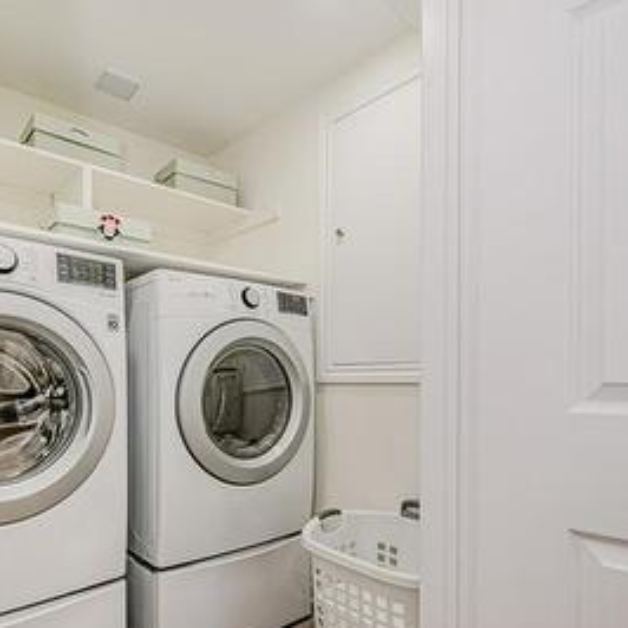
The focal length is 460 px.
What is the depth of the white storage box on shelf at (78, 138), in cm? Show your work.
Edge pixels: (25, 127), (123, 156)
Physical span: about 39.3 cm
Span in pixels = sqrt((123 - 25)^2 + (156 - 127)^2) = 102 px
Distance = focal length * physical span / span in pixels = 460 * 39.3 / 102 = 177.2 cm
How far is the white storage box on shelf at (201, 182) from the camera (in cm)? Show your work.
Edge pixels: (157, 170), (239, 196)
Physical span: about 39.9 cm
Span in pixels = sqrt((239 - 157)^2 + (196 - 170)^2) = 86 px
Distance = focal length * physical span / span in pixels = 460 * 39.9 / 86 = 213.4 cm
